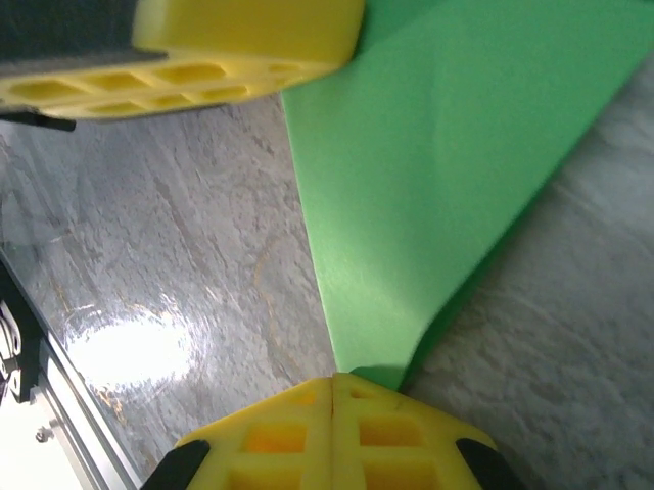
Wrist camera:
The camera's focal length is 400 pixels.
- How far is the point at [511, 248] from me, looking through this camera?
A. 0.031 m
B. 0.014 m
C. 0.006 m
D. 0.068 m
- D
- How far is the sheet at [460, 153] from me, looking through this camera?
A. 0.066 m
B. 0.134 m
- A
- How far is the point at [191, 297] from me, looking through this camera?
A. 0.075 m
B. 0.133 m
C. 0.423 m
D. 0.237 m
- B
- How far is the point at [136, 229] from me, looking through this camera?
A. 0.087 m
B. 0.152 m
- B
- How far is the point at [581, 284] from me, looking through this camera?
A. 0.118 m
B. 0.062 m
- B
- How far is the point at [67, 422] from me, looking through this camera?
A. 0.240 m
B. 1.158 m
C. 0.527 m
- A
